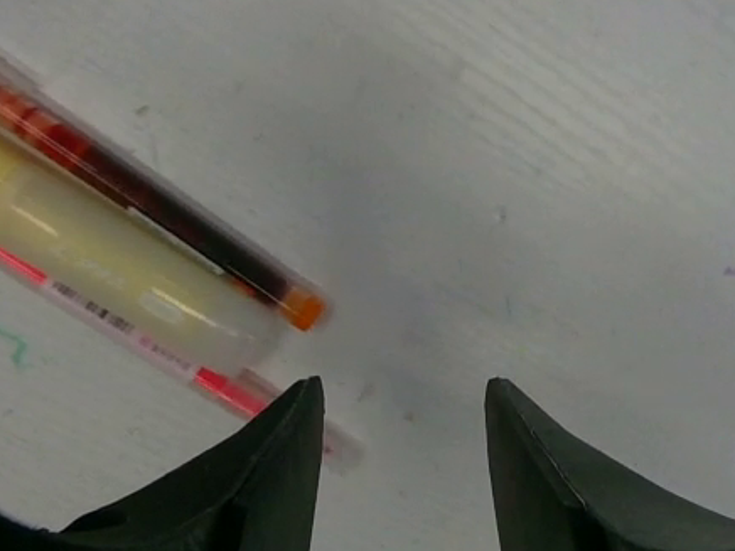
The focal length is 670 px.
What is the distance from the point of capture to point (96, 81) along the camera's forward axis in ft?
0.585

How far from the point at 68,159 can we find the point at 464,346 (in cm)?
11.9

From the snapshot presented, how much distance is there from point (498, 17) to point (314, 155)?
0.060 metres

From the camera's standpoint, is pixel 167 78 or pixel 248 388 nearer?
pixel 167 78

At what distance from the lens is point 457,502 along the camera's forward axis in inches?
8.19

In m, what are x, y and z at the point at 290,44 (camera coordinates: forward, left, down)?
(0.173, 0.020, -0.060)

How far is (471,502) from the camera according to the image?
0.208 metres

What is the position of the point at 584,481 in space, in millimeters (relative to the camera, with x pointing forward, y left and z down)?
(84, -28, 26)

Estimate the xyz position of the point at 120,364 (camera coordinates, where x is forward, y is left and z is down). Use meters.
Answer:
(0.201, 0.073, 0.026)

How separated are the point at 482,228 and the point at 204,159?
7.9 cm

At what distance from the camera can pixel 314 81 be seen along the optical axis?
0.175 metres

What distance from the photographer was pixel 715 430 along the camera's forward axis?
19.7cm

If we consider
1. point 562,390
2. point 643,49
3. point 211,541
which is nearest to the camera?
point 211,541

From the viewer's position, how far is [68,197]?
176 mm

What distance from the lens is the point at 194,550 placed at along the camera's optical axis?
0.069 metres

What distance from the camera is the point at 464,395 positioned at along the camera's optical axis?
0.198 m

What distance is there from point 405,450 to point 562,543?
127 mm

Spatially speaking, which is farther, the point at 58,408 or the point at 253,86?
the point at 58,408

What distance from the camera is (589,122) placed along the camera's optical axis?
0.570 feet

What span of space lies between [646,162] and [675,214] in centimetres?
1.7

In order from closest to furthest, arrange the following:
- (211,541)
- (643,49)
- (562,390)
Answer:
(211,541)
(643,49)
(562,390)

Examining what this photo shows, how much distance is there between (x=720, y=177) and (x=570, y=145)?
0.043 metres

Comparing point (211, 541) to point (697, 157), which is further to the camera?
point (697, 157)
